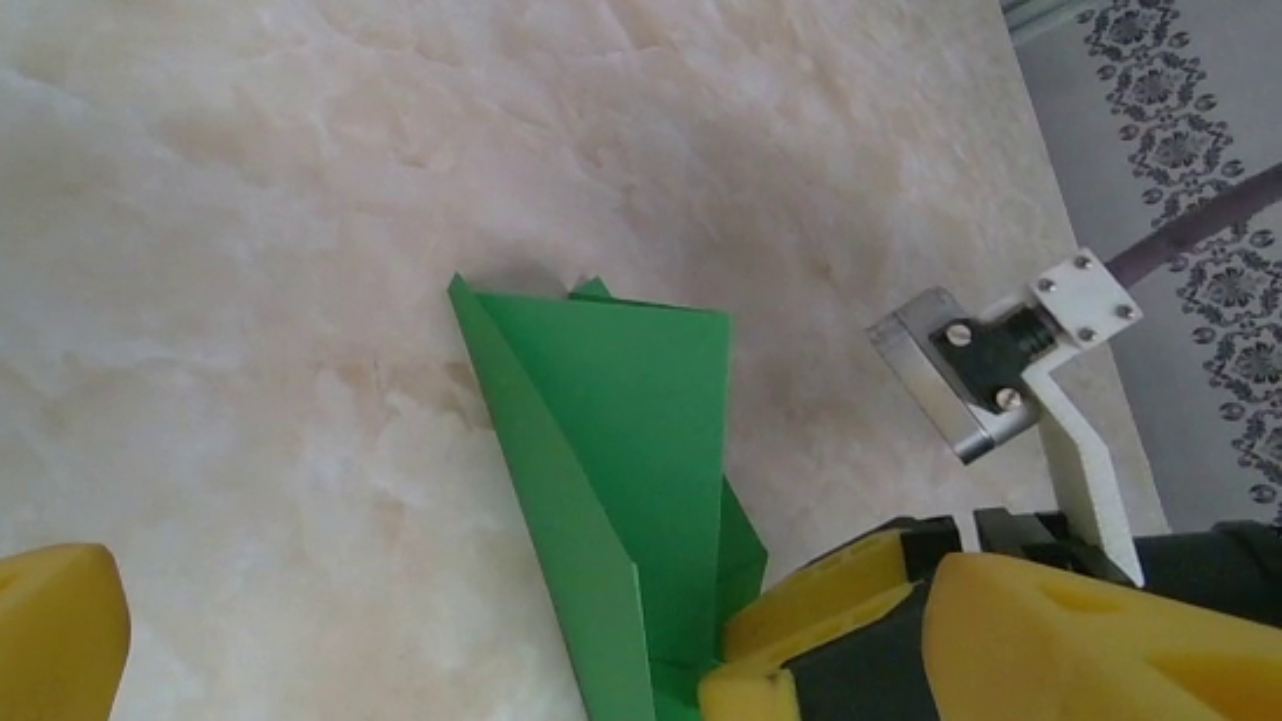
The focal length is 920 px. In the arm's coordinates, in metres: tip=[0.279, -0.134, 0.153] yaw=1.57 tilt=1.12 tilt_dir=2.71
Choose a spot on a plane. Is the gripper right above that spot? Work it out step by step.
Plane: pixel (616, 467)
Going straight down, the gripper lands at: (73, 673)
Offset right in the picture: about 0.125 m
Offset up in the picture: about 0.061 m
Picture right, in the arm's axes = (cos(yaw), sin(yaw)) = (cos(1.57), sin(1.57)) = (0.001, 1.000)
Picture up, in the arm's axes = (-sin(yaw), cos(yaw)) = (-1.000, 0.001)
Move = offset right * picture right + offset up * picture up = 0.125 * (0.001, 1.000) + 0.061 * (-1.000, 0.001) = (-0.061, 0.125) m
New position = tip + move = (0.279, -0.134) + (-0.061, 0.125) = (0.218, -0.009) m
Length of the move = sqrt((-0.061)^2 + 0.125^2) = 0.139 m
Lined up (within 0.02 m)? 0.139 >= 0.02, so no
